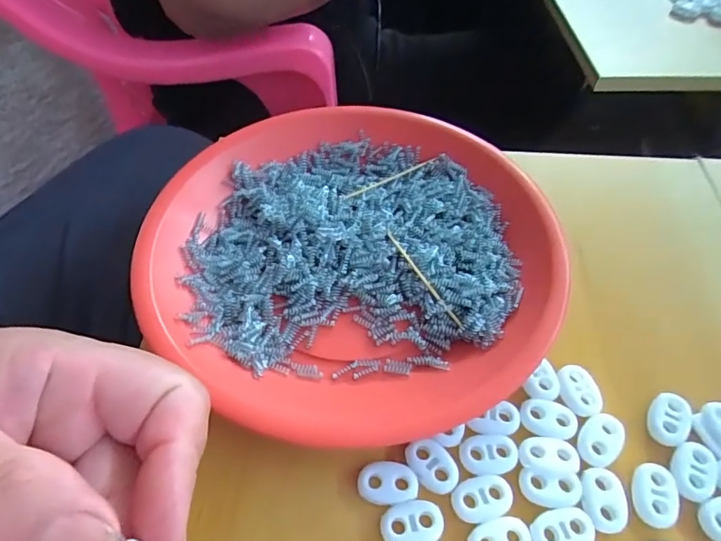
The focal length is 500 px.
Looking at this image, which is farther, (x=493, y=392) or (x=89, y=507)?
(x=493, y=392)

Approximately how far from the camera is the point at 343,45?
558 millimetres

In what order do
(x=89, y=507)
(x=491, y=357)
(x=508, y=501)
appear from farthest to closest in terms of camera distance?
(x=491, y=357), (x=508, y=501), (x=89, y=507)

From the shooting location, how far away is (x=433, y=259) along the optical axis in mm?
241

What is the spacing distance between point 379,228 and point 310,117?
0.09 meters

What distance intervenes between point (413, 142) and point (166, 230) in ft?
0.47

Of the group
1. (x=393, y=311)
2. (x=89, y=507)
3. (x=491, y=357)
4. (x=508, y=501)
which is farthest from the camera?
(x=393, y=311)

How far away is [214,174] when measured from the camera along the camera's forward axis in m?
0.27

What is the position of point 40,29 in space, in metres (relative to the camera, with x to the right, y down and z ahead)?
(-0.293, -0.221, 0.455)

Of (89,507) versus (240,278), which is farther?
(240,278)

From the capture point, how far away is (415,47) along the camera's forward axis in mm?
586

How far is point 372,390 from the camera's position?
210 mm

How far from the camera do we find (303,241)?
0.816ft

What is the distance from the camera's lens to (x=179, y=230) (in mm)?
243

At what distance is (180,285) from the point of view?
0.23m

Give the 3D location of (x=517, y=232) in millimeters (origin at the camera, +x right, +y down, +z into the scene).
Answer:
(77, -19, 247)

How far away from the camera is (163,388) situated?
13.4 cm

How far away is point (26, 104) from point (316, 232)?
4.533 feet

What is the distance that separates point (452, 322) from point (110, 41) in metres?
0.44

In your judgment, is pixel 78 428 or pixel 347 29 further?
pixel 347 29

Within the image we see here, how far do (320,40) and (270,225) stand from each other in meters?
0.30

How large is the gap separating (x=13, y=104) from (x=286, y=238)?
4.620 feet

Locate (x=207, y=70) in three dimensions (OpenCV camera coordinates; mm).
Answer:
(-142, -186, 463)
